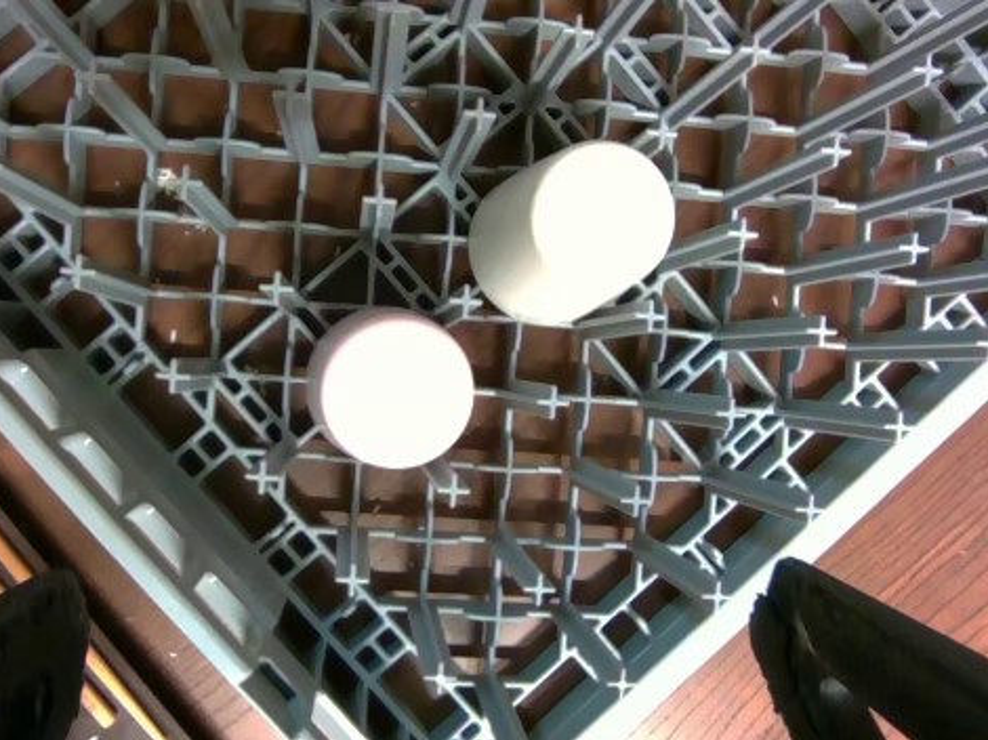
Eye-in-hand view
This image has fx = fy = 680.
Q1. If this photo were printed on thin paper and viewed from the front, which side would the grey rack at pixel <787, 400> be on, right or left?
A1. Right

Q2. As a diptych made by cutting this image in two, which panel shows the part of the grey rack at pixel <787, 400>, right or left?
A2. Right

